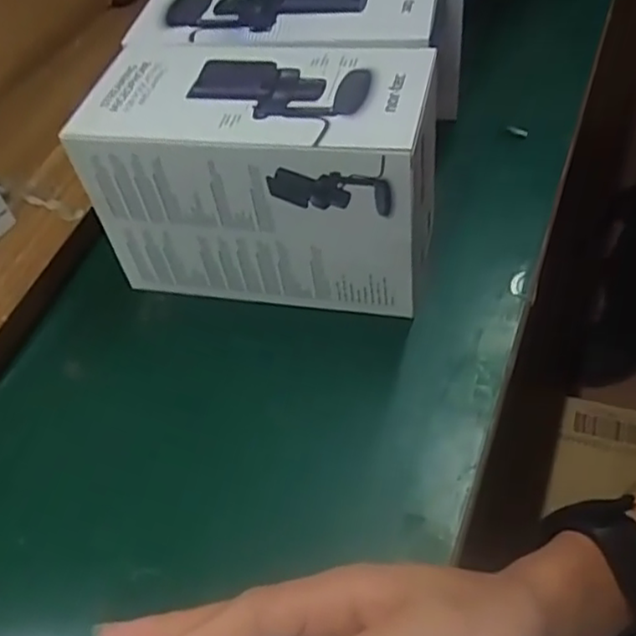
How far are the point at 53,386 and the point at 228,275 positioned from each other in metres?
0.152

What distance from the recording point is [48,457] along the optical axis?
18.06 inches

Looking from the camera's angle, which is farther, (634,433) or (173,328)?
(634,433)

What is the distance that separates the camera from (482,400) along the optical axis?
43.9 centimetres

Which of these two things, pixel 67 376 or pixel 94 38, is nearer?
pixel 67 376

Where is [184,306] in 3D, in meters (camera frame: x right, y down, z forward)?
(-0.106, -0.009, 0.530)

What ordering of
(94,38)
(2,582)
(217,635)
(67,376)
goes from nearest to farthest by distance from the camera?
(217,635) → (2,582) → (67,376) → (94,38)

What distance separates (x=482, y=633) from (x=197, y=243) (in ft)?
1.081

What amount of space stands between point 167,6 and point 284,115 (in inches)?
7.88

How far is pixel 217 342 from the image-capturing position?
504mm

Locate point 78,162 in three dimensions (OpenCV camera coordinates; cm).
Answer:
(-16.3, -10.5, 45.2)

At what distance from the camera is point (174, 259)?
19.82 inches

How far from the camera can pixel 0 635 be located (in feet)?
1.276

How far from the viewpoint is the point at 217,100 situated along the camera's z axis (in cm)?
43.9

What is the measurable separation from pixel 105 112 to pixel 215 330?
17.3 centimetres

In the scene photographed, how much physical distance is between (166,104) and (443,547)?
32.8cm

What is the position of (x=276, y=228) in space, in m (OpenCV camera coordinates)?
(-0.028, -0.060, 0.452)

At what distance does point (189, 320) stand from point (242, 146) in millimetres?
166

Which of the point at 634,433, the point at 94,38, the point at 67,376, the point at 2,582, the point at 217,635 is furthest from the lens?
the point at 634,433

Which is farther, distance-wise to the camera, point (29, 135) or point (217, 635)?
point (29, 135)

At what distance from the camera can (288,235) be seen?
0.454m

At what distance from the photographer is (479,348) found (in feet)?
1.547

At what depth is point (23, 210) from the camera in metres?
0.592
